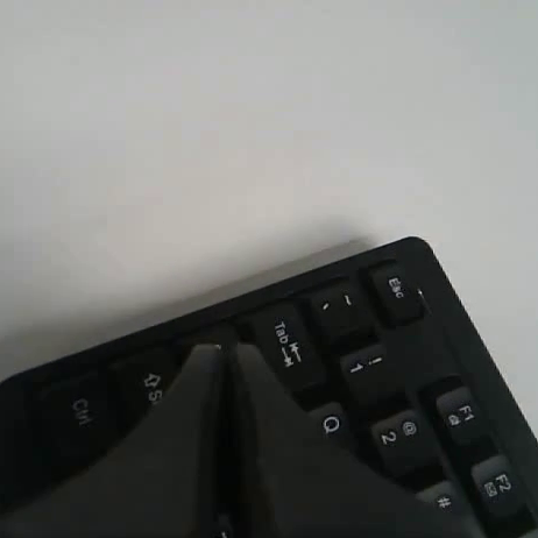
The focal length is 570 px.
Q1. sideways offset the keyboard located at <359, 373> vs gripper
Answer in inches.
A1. 1.5 inches right

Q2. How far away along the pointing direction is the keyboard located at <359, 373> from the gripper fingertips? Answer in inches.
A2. 1.4 inches

